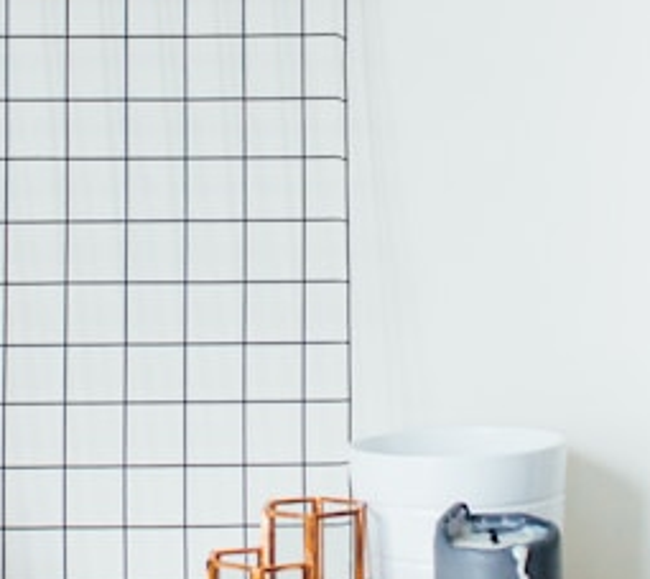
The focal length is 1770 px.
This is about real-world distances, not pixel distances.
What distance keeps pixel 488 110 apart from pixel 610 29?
0.48 feet

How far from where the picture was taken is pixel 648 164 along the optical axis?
5.74 ft

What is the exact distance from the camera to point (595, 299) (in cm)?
176

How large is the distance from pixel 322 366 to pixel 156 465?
0.19 meters

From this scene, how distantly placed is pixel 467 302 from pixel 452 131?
0.55 feet

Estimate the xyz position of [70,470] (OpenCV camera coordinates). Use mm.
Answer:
(-249, 176, 1741)

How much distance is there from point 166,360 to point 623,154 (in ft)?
1.62

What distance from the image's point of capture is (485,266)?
5.75 ft

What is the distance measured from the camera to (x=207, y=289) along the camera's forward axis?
174cm

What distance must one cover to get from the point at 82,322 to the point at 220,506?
224 millimetres

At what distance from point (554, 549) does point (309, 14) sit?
0.58 meters

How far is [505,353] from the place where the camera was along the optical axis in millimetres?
1758

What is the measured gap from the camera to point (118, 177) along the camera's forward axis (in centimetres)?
173

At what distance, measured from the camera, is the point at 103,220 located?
1729 mm

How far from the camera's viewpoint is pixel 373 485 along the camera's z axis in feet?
5.24

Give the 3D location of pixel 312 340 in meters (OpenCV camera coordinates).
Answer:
(-0.01, 0.05, 1.74)

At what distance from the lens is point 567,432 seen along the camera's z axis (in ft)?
5.79

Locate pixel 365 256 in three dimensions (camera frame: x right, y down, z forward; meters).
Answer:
(0.04, -0.03, 1.75)
